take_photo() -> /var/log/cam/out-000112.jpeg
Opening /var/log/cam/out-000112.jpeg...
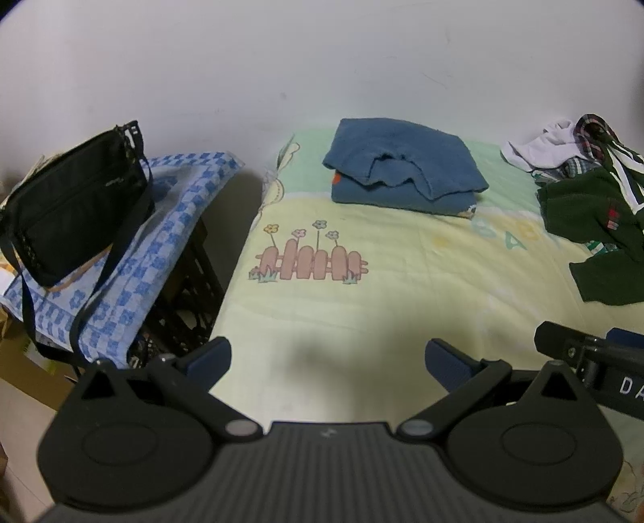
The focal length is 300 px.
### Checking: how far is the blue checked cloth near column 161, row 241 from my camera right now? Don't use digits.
fifteen inches

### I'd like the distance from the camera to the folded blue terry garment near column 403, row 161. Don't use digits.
fifteen inches

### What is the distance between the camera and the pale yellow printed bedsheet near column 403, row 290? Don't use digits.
twelve inches

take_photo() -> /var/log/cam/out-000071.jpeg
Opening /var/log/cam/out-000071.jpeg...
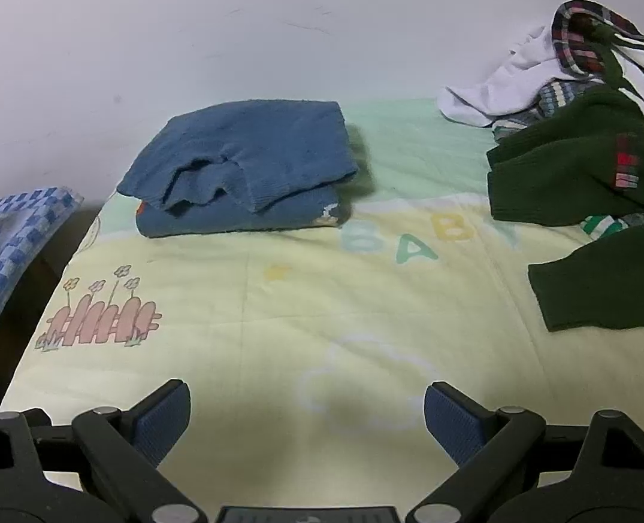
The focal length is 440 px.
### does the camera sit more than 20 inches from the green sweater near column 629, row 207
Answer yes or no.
no

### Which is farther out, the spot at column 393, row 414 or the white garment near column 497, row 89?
the white garment near column 497, row 89

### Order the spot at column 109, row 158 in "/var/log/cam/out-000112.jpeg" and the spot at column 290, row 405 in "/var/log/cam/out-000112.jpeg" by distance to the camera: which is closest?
the spot at column 290, row 405 in "/var/log/cam/out-000112.jpeg"

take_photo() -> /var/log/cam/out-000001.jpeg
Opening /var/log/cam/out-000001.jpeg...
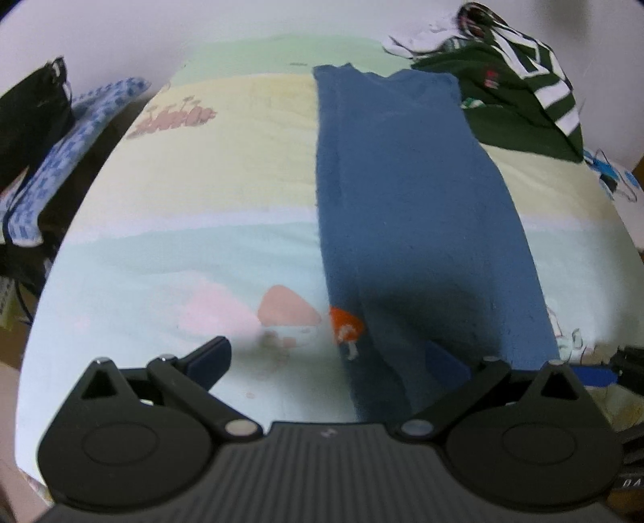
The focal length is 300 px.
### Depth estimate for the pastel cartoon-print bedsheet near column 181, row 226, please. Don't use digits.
nine inches

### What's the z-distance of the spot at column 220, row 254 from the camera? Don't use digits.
nine inches

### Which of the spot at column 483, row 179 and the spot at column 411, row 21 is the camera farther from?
the spot at column 411, row 21

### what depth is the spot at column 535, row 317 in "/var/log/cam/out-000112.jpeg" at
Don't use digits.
eleven inches

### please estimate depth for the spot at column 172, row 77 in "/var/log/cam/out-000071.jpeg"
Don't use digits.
twenty-two inches

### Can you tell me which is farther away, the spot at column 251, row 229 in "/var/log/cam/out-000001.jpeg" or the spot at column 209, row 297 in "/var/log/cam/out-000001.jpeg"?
the spot at column 251, row 229 in "/var/log/cam/out-000001.jpeg"

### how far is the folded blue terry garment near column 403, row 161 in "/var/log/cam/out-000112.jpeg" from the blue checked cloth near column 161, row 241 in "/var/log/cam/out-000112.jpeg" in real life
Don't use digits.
fourteen inches

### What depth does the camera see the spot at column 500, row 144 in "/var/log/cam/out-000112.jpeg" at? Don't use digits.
twenty-one inches

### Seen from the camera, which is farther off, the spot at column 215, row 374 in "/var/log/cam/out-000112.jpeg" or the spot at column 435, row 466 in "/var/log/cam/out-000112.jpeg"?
the spot at column 215, row 374 in "/var/log/cam/out-000112.jpeg"

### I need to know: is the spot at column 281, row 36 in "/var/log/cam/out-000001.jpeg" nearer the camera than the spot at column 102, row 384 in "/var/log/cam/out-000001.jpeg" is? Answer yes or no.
no

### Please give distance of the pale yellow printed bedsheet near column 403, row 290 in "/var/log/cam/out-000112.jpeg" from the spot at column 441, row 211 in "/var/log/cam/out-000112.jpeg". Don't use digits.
five inches

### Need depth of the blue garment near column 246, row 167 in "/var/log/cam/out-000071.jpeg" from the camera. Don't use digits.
sixteen inches

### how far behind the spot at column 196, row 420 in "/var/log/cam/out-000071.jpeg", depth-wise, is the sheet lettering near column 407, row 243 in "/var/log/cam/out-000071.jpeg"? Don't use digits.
four inches

